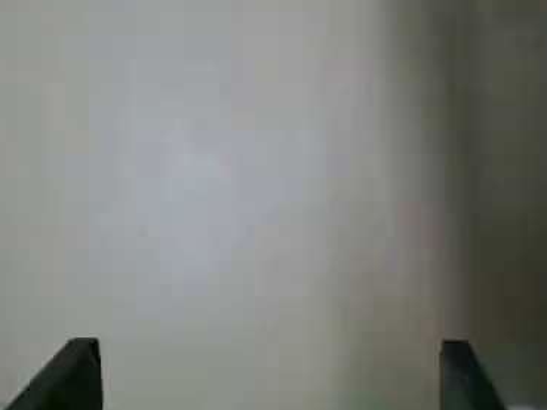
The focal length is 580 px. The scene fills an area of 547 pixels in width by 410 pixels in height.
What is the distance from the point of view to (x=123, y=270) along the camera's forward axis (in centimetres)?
66.5

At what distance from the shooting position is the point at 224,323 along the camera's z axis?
68.0 centimetres

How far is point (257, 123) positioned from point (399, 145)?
15.3 cm

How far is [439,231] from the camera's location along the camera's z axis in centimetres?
63.1

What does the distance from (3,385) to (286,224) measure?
398 millimetres

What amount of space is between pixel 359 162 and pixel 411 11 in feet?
0.540

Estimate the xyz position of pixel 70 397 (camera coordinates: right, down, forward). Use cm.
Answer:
(-4.3, 4.1, 12.9)

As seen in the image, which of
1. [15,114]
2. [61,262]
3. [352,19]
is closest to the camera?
[352,19]

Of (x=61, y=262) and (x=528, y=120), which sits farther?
(x=61, y=262)

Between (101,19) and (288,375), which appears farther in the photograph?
(288,375)

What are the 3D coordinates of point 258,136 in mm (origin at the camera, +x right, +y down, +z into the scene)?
(-15, -73, 608)

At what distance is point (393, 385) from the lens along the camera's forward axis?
69.6cm

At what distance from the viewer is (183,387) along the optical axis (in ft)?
2.330

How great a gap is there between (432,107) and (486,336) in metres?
0.281

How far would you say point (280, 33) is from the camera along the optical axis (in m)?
0.573

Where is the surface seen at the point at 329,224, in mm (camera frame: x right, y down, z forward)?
(63, 20, 635)

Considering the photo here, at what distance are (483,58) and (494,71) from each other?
1.8 cm

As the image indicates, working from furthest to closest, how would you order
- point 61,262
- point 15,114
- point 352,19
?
1. point 61,262
2. point 15,114
3. point 352,19

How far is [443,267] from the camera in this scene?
0.644 meters

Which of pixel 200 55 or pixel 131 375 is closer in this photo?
pixel 200 55

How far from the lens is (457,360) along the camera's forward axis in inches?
5.11

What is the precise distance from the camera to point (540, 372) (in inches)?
26.75

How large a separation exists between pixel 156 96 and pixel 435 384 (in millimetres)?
464
